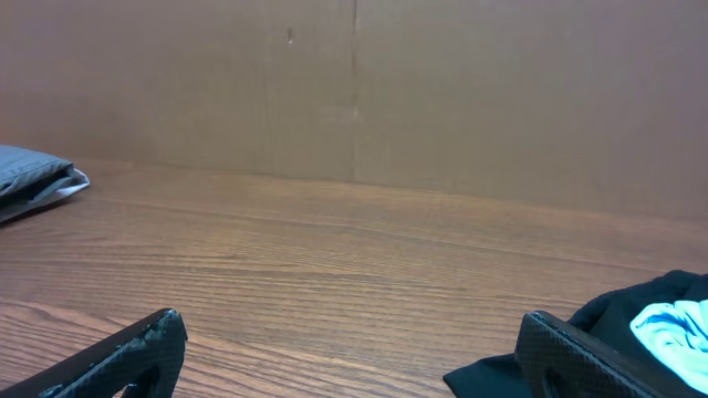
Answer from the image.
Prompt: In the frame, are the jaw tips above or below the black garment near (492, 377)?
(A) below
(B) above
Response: (B)

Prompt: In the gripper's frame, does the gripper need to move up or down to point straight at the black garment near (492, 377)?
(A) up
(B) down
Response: (B)

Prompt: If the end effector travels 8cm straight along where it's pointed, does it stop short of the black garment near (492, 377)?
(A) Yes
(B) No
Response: (A)

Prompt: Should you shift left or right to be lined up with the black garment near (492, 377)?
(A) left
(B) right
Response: (B)

